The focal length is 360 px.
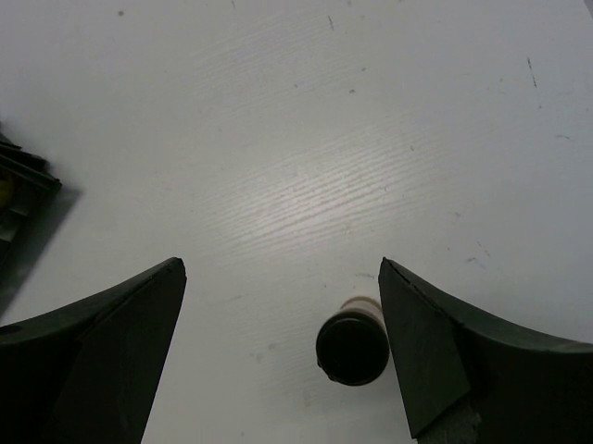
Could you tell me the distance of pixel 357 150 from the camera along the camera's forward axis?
314 mm

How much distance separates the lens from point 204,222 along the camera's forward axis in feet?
1.12

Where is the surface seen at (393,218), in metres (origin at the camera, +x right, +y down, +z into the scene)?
(0.080, -0.007, 0.302)

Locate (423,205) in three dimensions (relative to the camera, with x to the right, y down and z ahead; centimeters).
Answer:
(10.4, -1.8, 29.8)

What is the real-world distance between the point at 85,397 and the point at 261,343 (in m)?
0.25

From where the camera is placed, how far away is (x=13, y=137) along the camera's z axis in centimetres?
40.2

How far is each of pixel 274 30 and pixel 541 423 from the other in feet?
1.19

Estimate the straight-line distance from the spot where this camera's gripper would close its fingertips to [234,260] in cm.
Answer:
18.9

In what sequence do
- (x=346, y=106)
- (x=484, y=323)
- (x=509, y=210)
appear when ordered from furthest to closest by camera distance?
(x=346, y=106) → (x=509, y=210) → (x=484, y=323)

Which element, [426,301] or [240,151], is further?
[240,151]

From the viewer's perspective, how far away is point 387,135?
0.31 m

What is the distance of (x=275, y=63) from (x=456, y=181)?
195 millimetres

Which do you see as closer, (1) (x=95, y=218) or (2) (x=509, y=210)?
(2) (x=509, y=210)

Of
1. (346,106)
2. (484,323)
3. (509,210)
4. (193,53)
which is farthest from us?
(193,53)

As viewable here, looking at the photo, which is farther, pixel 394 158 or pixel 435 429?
pixel 394 158

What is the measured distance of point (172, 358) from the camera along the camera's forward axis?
0.34 meters

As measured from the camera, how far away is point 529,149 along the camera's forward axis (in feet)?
0.93

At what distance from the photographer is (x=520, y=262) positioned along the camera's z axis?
0.911 ft

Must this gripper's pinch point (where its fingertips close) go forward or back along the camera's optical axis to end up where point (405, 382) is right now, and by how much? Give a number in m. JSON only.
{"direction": "back", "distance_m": 0.035}

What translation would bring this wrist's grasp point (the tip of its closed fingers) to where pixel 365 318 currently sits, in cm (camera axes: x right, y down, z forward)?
(4.4, 3.4, 5.1)

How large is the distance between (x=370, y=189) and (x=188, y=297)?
19.3 centimetres

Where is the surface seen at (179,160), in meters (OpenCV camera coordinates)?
(-0.114, -0.065, 0.353)

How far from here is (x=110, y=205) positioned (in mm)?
366

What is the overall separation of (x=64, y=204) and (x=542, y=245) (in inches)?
17.63

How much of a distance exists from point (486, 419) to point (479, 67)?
1.003 ft

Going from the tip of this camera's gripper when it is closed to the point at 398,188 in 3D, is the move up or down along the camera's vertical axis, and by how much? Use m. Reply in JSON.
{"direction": "up", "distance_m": 0.049}

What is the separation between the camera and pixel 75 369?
77mm
